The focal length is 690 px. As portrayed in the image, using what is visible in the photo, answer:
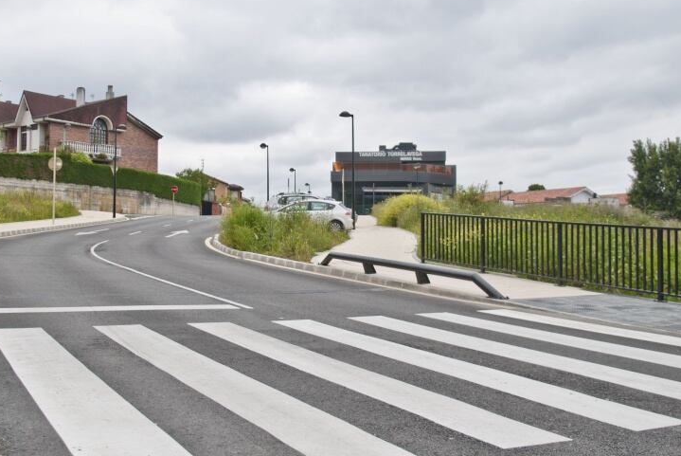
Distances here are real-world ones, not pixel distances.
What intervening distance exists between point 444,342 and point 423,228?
8.70m

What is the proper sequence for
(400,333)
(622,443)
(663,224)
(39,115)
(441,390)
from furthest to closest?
(39,115), (663,224), (400,333), (441,390), (622,443)

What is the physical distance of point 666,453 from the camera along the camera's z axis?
13.4 feet

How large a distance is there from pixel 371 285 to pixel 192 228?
820 inches

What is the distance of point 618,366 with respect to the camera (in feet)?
20.7

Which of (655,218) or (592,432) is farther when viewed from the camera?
(655,218)

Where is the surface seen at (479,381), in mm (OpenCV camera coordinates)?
(1111, 1229, 5642)

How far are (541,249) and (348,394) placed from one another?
1014 centimetres

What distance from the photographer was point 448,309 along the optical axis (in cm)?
991

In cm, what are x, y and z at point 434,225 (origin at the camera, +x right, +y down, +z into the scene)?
(233, -8, 1735)

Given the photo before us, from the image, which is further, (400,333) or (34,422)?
(400,333)

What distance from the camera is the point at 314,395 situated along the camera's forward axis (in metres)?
5.12

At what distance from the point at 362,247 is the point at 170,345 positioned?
14095 millimetres

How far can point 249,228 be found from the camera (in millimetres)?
21183

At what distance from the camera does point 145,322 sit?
8.19 m

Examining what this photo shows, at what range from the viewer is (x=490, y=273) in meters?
14.6

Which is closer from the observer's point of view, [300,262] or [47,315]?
[47,315]

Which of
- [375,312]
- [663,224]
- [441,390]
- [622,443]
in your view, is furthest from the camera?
[663,224]

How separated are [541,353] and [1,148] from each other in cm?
6158

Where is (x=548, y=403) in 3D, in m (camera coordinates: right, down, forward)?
(1.48, 1.25, 5.06)

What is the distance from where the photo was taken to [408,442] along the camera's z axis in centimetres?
416

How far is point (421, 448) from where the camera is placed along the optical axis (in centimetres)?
406

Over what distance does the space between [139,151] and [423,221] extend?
172ft
